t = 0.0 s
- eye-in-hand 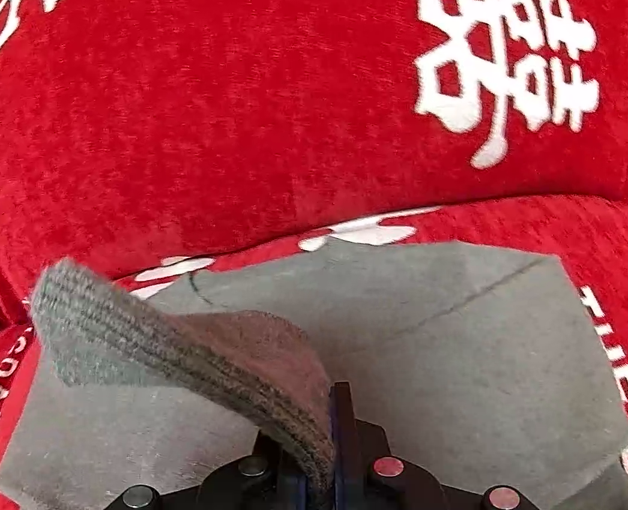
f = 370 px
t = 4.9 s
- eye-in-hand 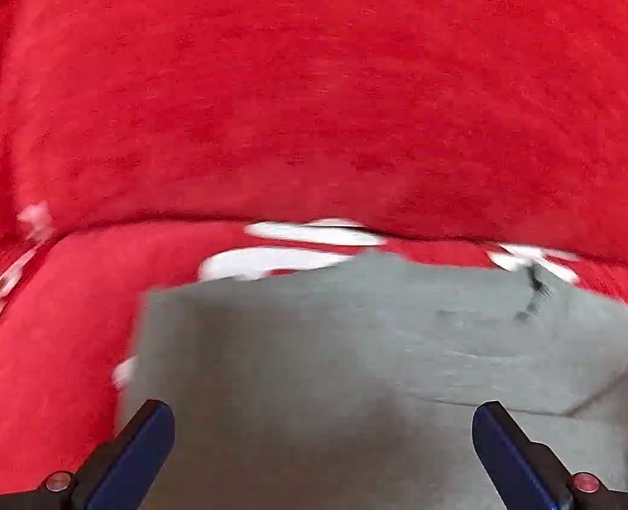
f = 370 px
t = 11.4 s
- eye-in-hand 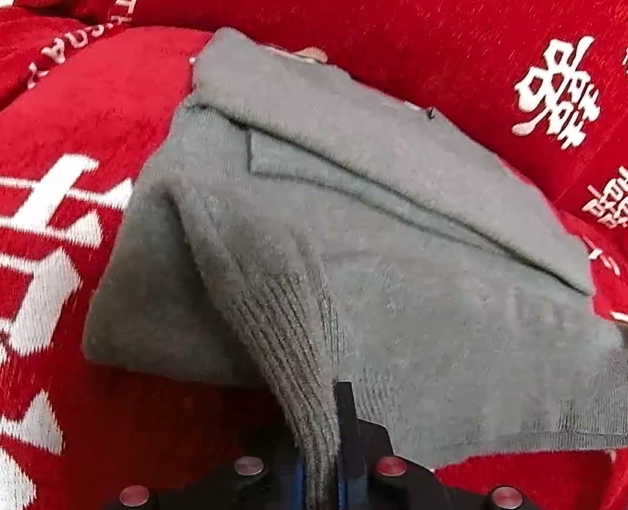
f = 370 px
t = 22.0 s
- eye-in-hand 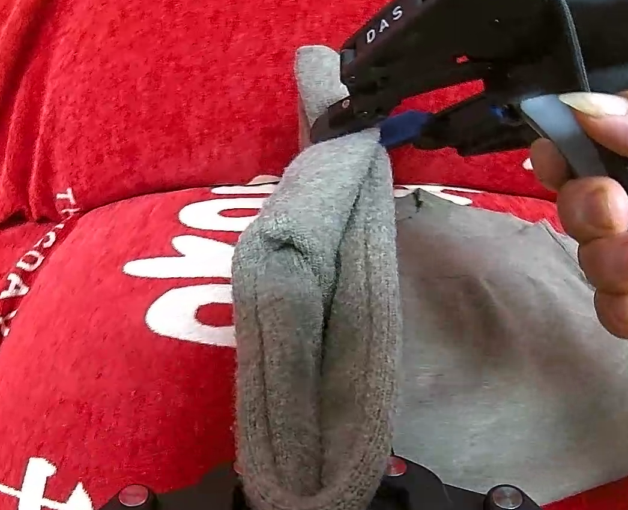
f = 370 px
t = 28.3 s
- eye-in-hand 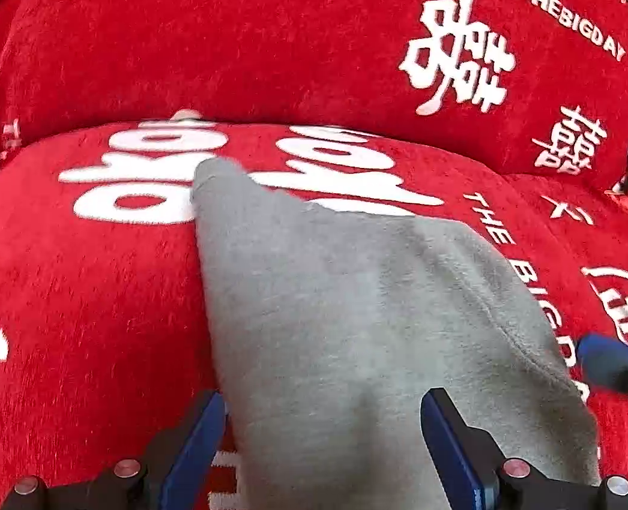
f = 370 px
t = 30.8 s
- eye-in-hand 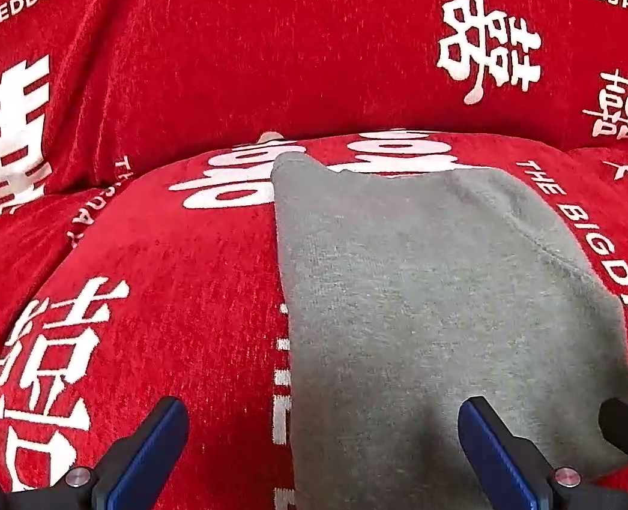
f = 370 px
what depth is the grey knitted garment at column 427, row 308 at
Approx. 0.180 m.
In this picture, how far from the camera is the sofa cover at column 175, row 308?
Approx. 0.260 m.
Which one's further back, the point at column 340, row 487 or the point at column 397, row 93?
The point at column 397, row 93.
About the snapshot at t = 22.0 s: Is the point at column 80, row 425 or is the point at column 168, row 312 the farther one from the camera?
The point at column 168, row 312.
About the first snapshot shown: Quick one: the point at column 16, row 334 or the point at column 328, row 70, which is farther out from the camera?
The point at column 16, row 334.
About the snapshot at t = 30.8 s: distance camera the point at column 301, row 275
Approx. 0.204 m.
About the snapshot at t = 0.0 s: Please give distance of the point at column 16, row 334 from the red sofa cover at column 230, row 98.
Approx. 0.434 m.
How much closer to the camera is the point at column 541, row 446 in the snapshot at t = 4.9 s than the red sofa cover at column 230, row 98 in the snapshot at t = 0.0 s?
0.181 m.
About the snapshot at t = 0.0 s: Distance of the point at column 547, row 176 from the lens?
Approx. 0.301 m.
